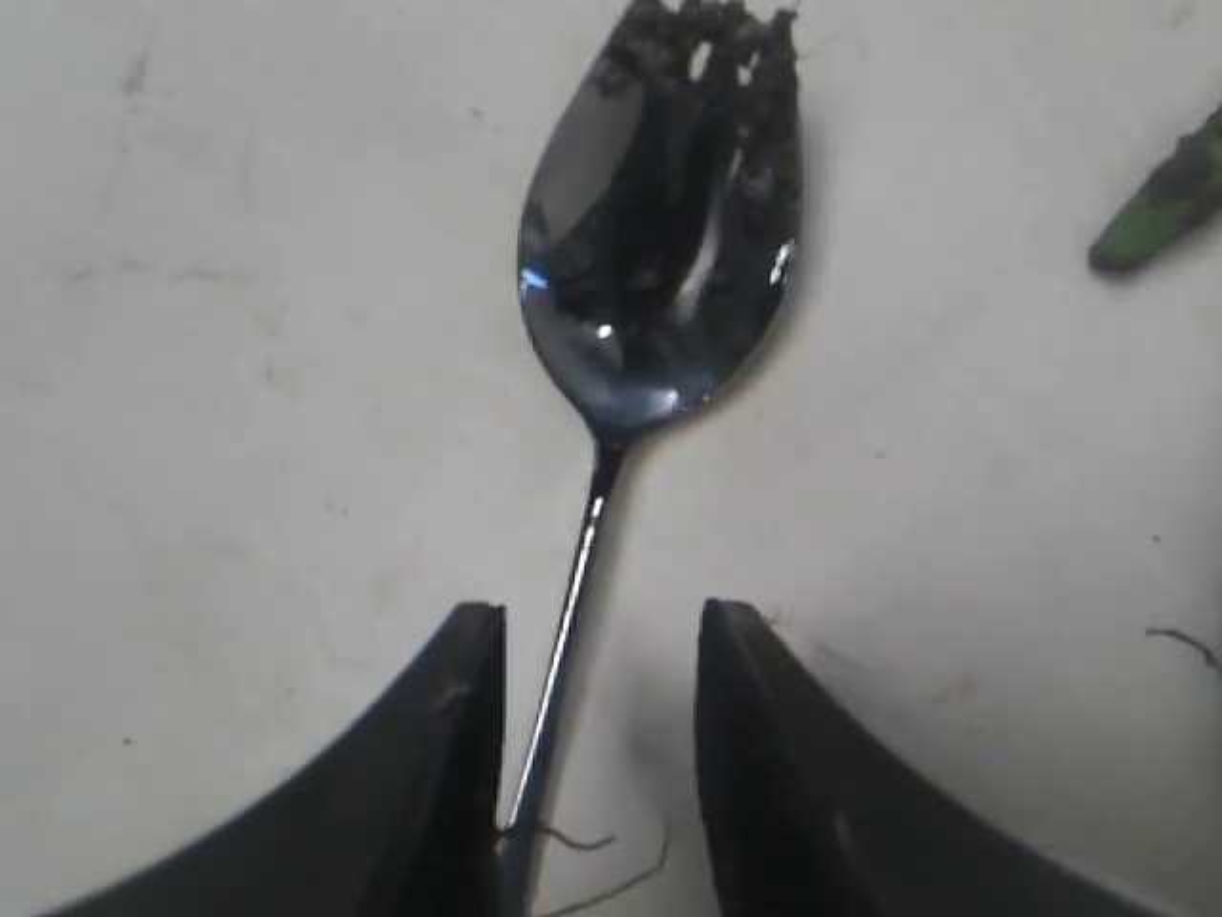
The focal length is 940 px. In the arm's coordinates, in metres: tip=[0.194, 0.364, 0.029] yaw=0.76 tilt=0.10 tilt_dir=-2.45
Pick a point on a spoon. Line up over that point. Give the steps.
Spoon: at (659, 249)
Going straight down, the gripper lands at: (624, 538)
Gap right in the picture ~ 0.003 m
Gap up in the picture ~ 0.048 m
Picture right, in the arm's axes = (cos(yaw), sin(yaw)) = (cos(0.76), sin(0.76)) = (0.725, 0.689)
Picture up, in the arm's axes = (-sin(yaw), cos(yaw)) = (-0.689, 0.725)
Move = gap right * picture right + gap up * picture up = 0.003 * (0.725, 0.689) + 0.048 * (-0.689, 0.725) = (-0.031, 0.037) m
Target = tip + move = (0.194, 0.364) + (-0.031, 0.037) = (0.163, 0.401) m
Distance to move = sqrt((-0.031)**2 + 0.037**2) = 0.048 m
Lined up already (within 0.02 m)? 0.048 >= 0.02, so no
